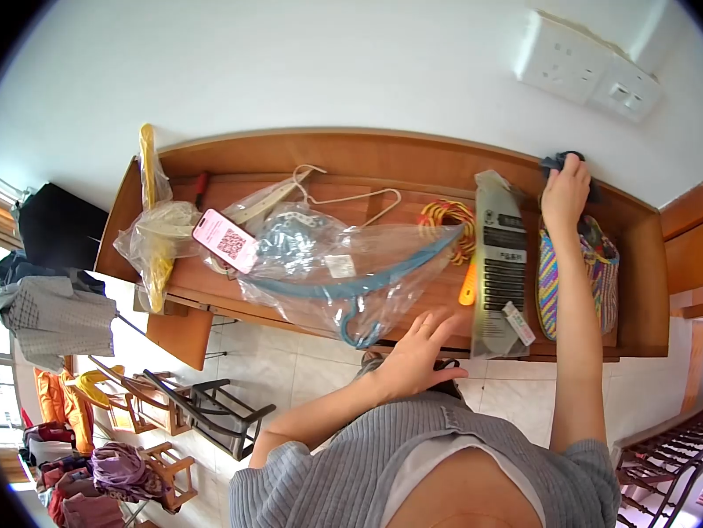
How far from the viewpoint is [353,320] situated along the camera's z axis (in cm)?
43.4

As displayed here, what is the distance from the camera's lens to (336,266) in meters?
0.416

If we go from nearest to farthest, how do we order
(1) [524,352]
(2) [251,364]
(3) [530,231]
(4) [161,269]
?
1. (1) [524,352]
2. (3) [530,231]
3. (4) [161,269]
4. (2) [251,364]

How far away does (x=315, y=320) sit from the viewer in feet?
1.423

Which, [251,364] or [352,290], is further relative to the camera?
[251,364]

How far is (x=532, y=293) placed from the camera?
40.5 centimetres

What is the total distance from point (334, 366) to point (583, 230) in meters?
1.427

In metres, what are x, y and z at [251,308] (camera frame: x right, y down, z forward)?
(-0.183, 0.079, 0.464)

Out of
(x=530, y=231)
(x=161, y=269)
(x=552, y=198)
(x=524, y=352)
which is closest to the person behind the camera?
(x=552, y=198)

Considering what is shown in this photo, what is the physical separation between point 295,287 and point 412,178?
281mm

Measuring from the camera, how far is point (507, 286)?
0.382 metres

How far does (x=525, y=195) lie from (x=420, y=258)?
26.4 cm

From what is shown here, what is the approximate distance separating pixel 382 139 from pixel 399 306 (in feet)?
0.850

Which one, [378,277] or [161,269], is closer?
[378,277]

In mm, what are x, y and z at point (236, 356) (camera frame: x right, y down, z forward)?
(-710, 554, 1477)

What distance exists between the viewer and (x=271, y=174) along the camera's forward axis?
1.841ft

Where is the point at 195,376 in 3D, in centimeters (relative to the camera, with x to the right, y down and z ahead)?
(-111.2, 76.7, 154.2)

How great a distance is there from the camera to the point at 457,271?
436mm

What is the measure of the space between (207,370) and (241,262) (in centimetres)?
142.6

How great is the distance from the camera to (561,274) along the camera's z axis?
0.279 meters

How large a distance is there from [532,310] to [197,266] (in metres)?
0.668

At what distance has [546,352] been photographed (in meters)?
0.366
